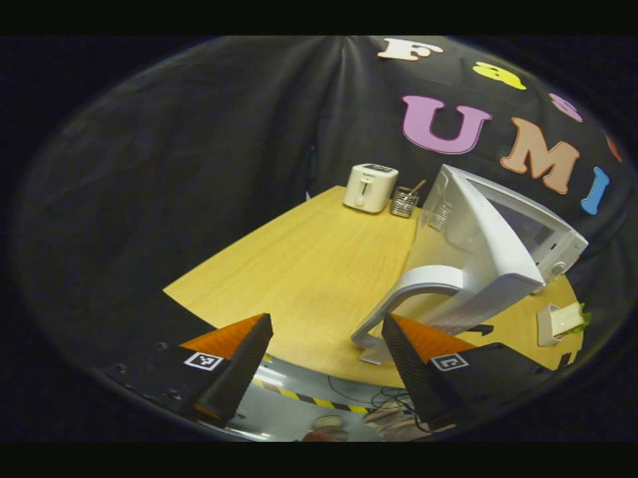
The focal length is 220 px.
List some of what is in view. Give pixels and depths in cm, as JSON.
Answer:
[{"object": "utensil holder", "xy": [403, 201], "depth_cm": 65.2}, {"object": "toaster", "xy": [369, 188], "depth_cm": 58.4}]

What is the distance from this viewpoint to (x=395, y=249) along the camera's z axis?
0.48 m

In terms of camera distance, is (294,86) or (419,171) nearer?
(294,86)

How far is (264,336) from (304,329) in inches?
6.48

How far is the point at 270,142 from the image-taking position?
0.61m

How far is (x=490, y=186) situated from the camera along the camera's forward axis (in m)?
0.29

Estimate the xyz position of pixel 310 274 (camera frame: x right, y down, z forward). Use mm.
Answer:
(-15, 72, 371)

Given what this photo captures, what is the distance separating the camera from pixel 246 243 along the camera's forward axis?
16.67 inches

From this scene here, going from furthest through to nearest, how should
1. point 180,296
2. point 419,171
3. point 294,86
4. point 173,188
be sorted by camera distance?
point 419,171 > point 294,86 > point 173,188 > point 180,296

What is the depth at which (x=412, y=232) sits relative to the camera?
57.6 centimetres

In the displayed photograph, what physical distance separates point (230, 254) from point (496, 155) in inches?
33.47

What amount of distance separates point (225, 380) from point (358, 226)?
0.53 m

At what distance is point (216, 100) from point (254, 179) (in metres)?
0.32

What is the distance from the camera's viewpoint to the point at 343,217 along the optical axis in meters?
0.59

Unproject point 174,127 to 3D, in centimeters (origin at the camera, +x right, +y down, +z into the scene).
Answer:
(-33.5, -29.2, 33.5)

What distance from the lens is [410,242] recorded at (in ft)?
1.71

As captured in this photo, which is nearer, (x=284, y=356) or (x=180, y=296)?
(x=284, y=356)

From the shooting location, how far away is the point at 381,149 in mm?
698
